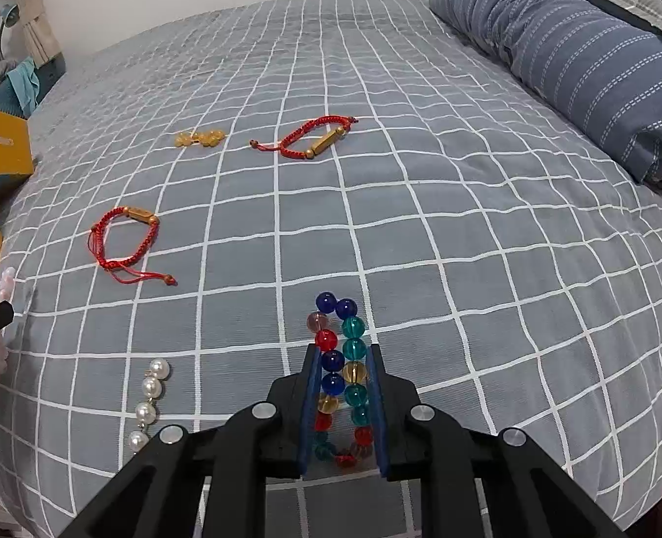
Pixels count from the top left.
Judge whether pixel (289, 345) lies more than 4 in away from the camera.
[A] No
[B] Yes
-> B
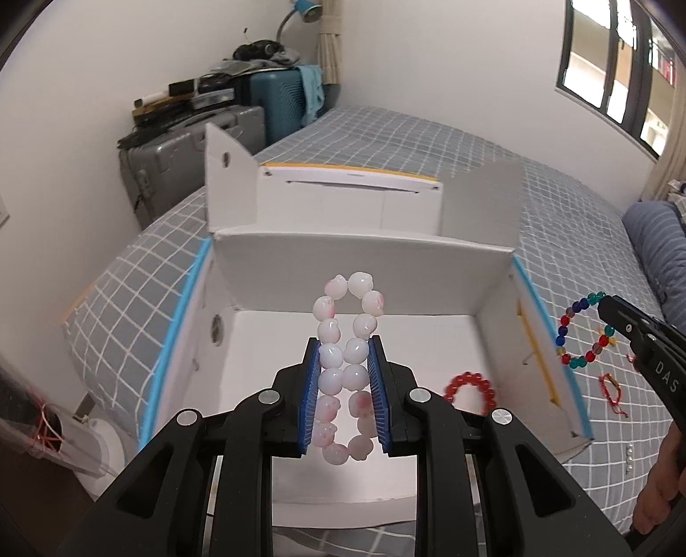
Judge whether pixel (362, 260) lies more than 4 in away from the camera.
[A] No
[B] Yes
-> B
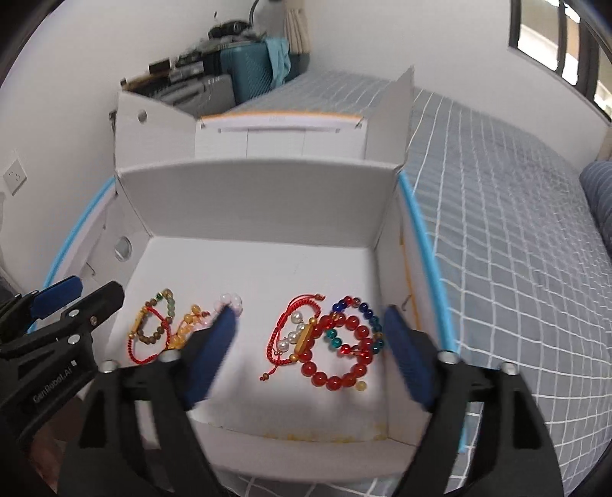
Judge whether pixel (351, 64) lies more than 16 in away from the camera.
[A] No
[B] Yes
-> B
